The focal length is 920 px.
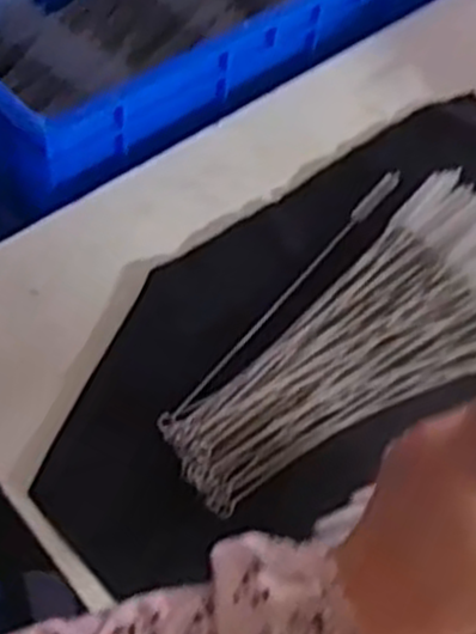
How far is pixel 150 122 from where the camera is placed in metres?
0.740

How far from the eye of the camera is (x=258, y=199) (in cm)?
70.6

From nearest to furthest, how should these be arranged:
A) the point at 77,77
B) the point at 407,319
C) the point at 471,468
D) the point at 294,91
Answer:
the point at 471,468
the point at 407,319
the point at 294,91
the point at 77,77

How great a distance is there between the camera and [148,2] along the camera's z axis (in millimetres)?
1021

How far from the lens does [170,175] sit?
709 millimetres

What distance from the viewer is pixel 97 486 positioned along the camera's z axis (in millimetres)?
557

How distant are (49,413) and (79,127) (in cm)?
22.7

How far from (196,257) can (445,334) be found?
183mm

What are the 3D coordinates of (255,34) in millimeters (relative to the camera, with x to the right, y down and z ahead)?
(15, -240, 762)

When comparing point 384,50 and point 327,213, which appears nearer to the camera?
point 327,213

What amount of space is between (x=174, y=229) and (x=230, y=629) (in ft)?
1.208

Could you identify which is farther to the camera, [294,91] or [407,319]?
[294,91]

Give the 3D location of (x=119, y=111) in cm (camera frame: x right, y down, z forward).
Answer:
(-9.3, -15.9, 70.1)

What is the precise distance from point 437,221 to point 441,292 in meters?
0.061

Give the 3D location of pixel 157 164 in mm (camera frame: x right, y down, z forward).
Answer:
(-64, -120, 715)

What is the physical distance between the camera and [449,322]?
61.7 centimetres

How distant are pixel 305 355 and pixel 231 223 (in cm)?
13.8

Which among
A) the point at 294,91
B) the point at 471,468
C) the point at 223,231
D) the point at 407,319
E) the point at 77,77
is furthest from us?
the point at 77,77

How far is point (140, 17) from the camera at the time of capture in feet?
3.340

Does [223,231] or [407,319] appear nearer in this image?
[407,319]

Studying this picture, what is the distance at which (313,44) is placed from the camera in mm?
825

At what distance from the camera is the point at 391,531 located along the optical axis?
1.198ft

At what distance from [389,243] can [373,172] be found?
8.9cm
